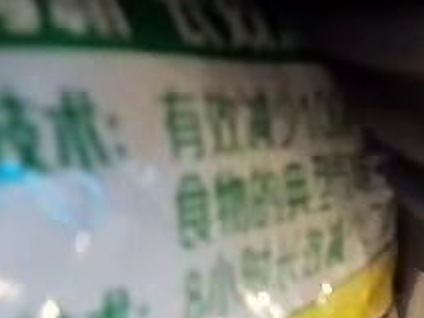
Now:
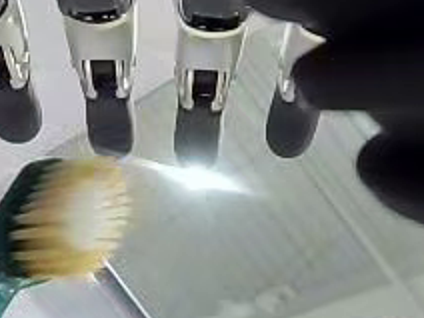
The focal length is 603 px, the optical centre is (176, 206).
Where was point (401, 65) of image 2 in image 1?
on the gripper
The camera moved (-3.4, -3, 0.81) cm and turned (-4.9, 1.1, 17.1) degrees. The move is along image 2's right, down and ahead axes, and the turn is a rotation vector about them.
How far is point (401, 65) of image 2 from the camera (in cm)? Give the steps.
Same point in image 1: it moves with the camera, so can't triangulate
Depth ≈ 6.1 cm
